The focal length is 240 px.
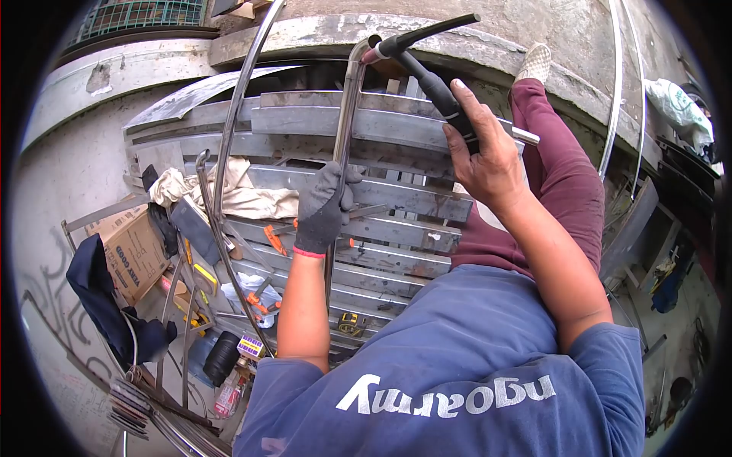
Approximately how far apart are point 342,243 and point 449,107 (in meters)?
0.345

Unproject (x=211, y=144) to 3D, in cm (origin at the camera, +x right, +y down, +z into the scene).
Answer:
(-37.7, -20.9, 42.8)

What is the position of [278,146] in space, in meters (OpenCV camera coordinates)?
(-0.181, -0.169, 0.410)

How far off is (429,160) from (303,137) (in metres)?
0.232

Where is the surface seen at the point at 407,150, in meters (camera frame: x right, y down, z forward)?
(0.061, -0.141, 0.379)

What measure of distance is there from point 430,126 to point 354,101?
0.373 ft

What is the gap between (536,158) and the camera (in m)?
0.518

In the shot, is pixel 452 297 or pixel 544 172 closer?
pixel 452 297

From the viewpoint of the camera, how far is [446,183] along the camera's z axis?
42.3 cm

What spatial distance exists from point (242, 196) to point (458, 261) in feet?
1.735

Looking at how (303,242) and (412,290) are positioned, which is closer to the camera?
(303,242)

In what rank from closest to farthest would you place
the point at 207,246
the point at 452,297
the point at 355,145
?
the point at 452,297
the point at 355,145
the point at 207,246

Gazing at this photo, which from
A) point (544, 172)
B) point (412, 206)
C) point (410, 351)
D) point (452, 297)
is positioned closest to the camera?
point (410, 351)

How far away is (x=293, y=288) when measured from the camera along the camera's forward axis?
1.231 ft

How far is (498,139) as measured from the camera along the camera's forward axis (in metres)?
0.223

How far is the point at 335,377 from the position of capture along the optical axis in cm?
24.7

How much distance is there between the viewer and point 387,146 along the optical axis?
1.251 ft

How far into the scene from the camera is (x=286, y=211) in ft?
1.573

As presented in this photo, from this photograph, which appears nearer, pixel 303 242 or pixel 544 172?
pixel 303 242

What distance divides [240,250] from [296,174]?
0.323 meters

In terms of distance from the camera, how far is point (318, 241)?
0.362 meters

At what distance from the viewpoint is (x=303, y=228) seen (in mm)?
356

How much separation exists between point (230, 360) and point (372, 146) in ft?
3.656
